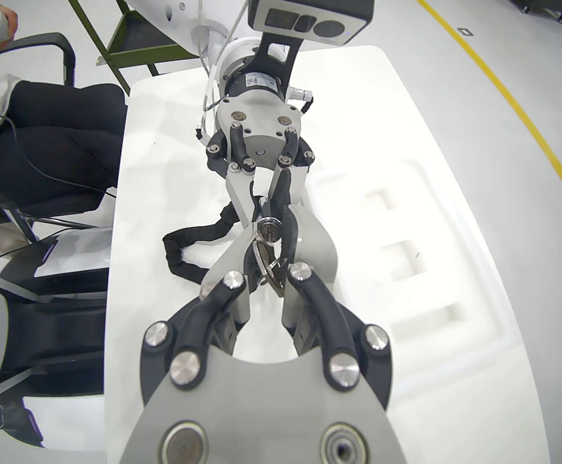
**Question:** Tell me which of the point at (126,184) and the point at (114,145) is more distant from the lens.
**Answer:** The point at (114,145)

**Question:** Need the closer of the point at (397,420) and the point at (432,222) to the camera.
**Answer:** The point at (397,420)

**Question:** Distance of the point at (405,92) from the lens?
**Answer:** 16.2 in

**Question:** What is the distance between the point at (114,145) and the point at (432,222), measured point to point?
**Answer:** 26.1 in

**Question:** What's the 3D distance the point at (405,92) to the point at (422,77)?
**Answer:** 55.6 in

